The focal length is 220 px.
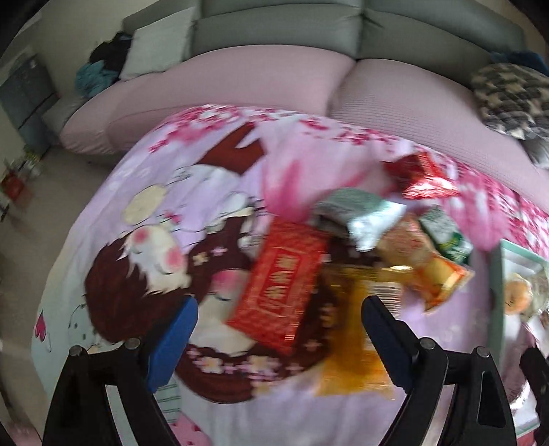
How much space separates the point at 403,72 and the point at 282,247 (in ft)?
2.14

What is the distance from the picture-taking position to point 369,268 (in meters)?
0.16

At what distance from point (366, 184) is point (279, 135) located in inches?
5.39

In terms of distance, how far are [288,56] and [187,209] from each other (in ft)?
2.00

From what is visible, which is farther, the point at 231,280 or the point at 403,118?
the point at 403,118

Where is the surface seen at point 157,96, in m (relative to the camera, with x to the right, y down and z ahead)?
(-0.349, -0.384, 0.518)

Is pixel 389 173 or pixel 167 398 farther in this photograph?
pixel 389 173

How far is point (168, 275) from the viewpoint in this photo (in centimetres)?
20.1

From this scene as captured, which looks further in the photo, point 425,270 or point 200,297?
point 200,297

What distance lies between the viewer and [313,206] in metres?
0.23

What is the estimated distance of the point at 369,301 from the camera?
97 mm

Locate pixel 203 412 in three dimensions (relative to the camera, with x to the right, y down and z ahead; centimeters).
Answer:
(-6.2, 15.9, 12.9)

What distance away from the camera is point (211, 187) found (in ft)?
0.80

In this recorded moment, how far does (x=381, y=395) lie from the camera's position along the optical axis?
12.4 centimetres

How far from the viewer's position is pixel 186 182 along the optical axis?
10.01 inches

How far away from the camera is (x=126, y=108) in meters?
0.56

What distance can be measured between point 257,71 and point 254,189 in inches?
17.15

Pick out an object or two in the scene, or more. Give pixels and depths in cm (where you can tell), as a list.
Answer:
- orange packet (355, 350)
- red packet (279, 282): 18.1 cm
- pink cartoon-print cloth (152, 213): 23.4 cm
